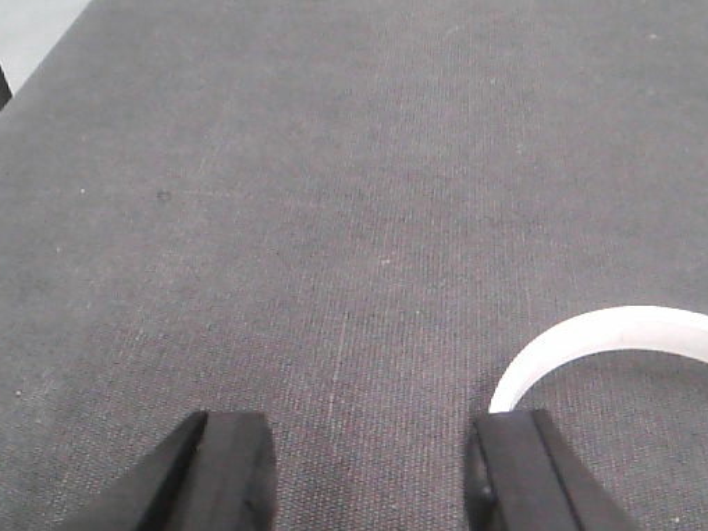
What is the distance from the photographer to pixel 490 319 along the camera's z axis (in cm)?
32.6

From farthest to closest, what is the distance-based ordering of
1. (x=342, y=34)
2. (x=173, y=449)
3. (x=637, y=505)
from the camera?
(x=342, y=34), (x=637, y=505), (x=173, y=449)

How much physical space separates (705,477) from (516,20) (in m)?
0.36

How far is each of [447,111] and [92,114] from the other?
21.9 cm

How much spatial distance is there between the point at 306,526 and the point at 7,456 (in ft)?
0.40

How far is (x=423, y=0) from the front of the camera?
527 mm

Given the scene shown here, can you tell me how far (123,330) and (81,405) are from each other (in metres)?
0.04

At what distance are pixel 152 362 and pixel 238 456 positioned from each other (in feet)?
0.74

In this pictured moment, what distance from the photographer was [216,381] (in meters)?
0.30

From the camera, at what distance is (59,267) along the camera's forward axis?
34.1cm

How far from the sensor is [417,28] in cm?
50.0

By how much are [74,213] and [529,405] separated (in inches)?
9.83

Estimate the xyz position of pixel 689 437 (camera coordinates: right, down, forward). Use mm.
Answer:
(140, 72, 289)

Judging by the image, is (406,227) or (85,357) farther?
(406,227)

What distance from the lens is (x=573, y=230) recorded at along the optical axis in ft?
1.21

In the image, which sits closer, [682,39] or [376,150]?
[376,150]

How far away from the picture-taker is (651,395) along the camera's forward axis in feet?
0.99

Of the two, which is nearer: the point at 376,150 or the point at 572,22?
the point at 376,150

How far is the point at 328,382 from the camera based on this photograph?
0.984 ft

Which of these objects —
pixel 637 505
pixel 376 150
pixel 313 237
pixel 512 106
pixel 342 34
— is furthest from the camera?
pixel 342 34

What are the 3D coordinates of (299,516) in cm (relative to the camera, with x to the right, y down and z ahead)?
(-2.1, 9.5, 26.2)

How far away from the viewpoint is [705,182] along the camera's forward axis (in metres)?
0.40

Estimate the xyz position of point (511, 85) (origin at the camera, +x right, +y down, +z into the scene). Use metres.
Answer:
(0.104, -0.120, 0.455)
